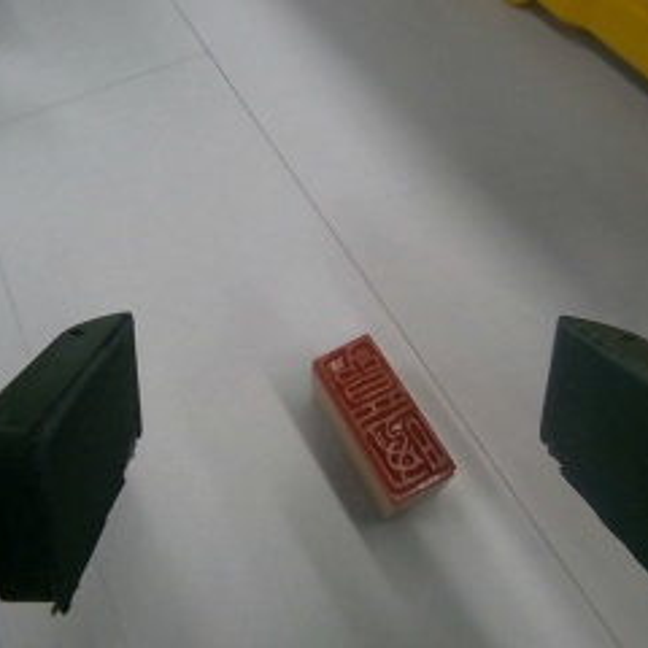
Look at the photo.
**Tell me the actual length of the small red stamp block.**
36 mm

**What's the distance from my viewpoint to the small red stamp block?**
120 mm

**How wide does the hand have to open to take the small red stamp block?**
17 mm

